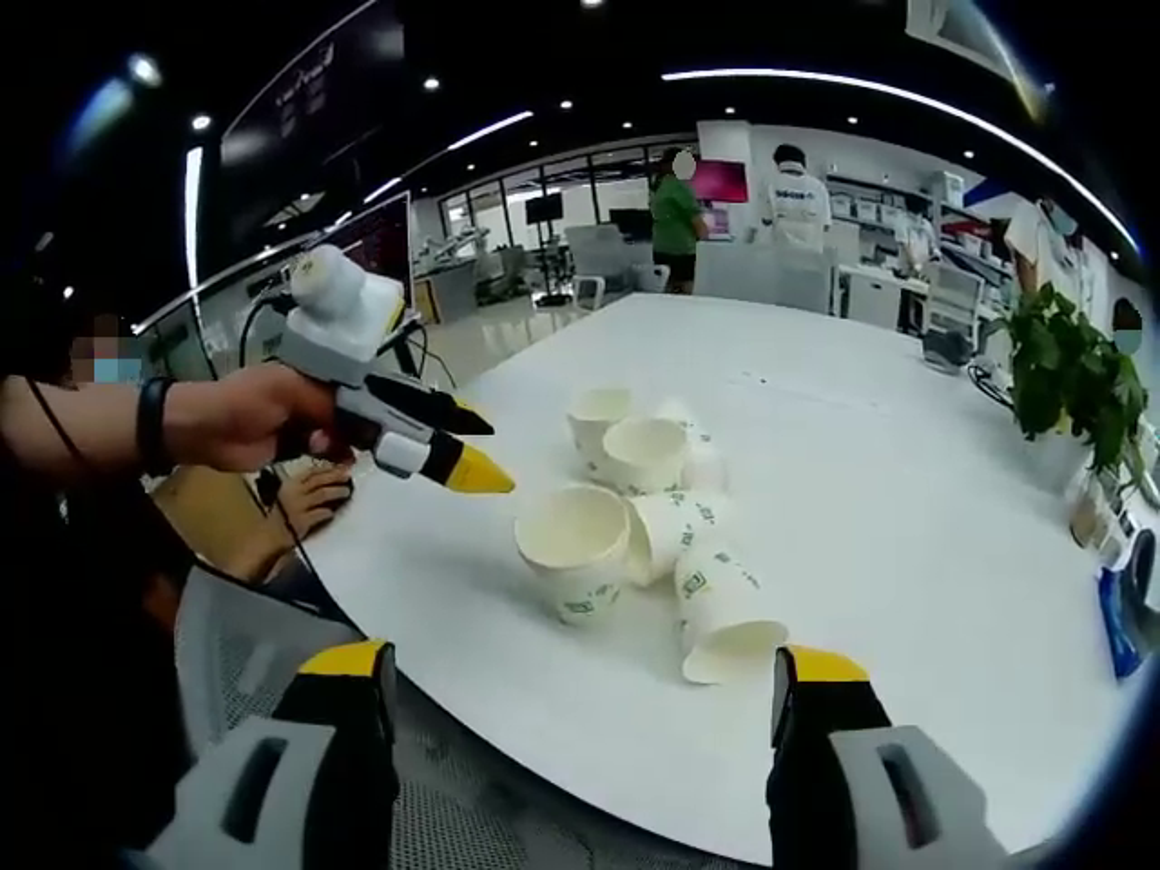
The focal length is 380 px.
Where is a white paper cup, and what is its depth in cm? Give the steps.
Pixel: (573, 530)
Edge pixels: (571, 488), (571, 622)
Apparent span = 622 − 488 = 134 px
True span ≈ 9.6 cm
Distance from the camera = focal length × true span ÷ apparent span = 380 × 9.6 ÷ 134 = 27.2 cm
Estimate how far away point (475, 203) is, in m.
4.459
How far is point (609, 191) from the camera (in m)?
3.962
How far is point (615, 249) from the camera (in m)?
2.061
